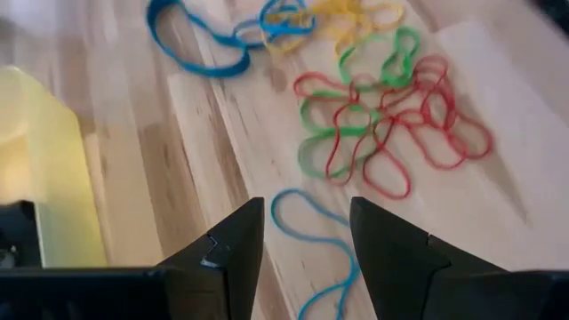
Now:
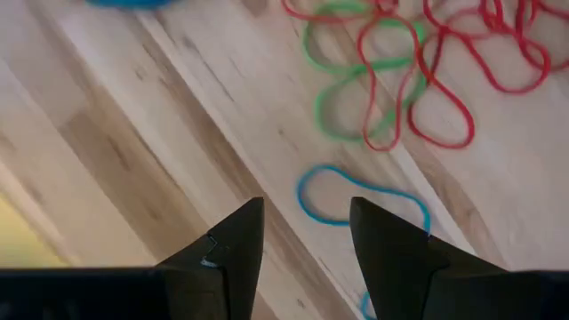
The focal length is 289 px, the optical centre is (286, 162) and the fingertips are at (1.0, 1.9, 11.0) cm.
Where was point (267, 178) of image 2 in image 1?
[254, 191]
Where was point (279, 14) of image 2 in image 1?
[291, 92]
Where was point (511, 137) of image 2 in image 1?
[440, 199]
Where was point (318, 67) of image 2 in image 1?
[306, 125]
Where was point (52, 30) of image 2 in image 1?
[161, 79]
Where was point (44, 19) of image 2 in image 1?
[159, 72]
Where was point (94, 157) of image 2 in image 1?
[150, 154]
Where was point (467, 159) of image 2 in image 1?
[404, 209]
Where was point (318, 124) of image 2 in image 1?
[298, 162]
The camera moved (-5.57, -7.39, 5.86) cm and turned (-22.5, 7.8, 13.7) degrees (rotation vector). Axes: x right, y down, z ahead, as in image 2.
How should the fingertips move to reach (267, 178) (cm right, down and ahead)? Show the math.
In image 1: (254, 191)
Lens distortion: small
Corrected for the turn = (254, 191) rotated by (22.5, -7.8, -13.7) degrees = (206, 88)
Shift in y = 88 - 178 = -90 px
Pixels from centre = 88 - 162 = -74 px
Depth = (focal length * move down - pixels from centre * move ahead) / shift = (289 * (-7.39) - (-74) * 5.86) / (-90) = (-2135.71 - (-433.64)) / (-90) = -1702.07 / (-90) = 18.9 cm
Right of the camera = (x - centre x) * depth / focal length = (267 - 286) * 18.9 / 289 = -1.2 cm
Down from the camera = (y - centre y) * depth / focal length = (178 - 162) * 18.9 / 289 = 1.0 cm
Offset = (right, down, depth) - fingertips = (-1.2, 1.0, 18.9) - (1.0, 1.9, 11.0) = (-2.2, -0.9, 7.9) cm
Between the fingers? no
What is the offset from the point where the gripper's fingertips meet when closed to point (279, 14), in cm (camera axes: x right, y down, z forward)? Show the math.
In image 1: (291, 92)
Lens distortion: small
Corrected for the turn = (291, 92) rotated by (22.5, -7.8, -13.7) degrees = (212, -43)
Shift in x = 212 - 279 = -67 px
Pixels from centre = 212 - 286 = -74 px
Depth = (focal length * move right - pixels from centre * move ahead) / shift = (289 * (-5.57) - (-74) * 5.86) / (-67) = (-1609.73 - (-433.64)) / (-67) = -1176.09 / (-67) = 17.6 cm
Right of the camera = (x - centre x) * depth / focal length = (279 - 286) * 17.6 / 289 = -0.4 cm
Down from the camera = (y - centre y) * depth / focal length = (14 - 162) * 17.6 / 289 = -9.0 cm
Offset = (right, down, depth) - fingertips = (-0.4, -9.0, 17.6) - (1.0, 1.9, 11.0) = (-1.4, -10.9, 6.6) cm
Between the fingers? no
